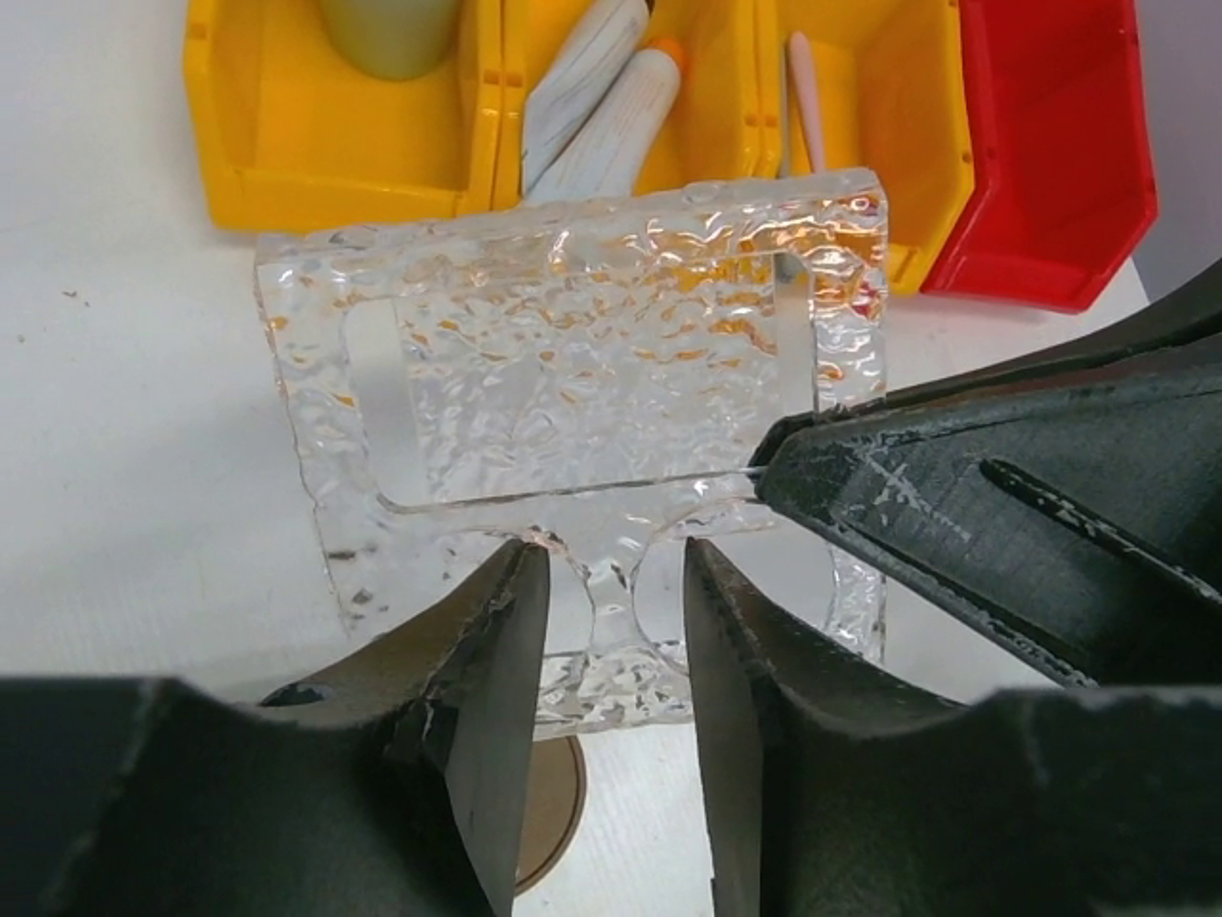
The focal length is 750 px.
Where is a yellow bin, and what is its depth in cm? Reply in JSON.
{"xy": [312, 144], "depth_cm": 36.3}
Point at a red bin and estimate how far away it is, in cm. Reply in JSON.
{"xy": [1062, 205], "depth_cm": 45.7}
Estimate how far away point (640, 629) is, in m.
0.142
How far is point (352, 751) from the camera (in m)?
0.044
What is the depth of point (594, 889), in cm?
35.9
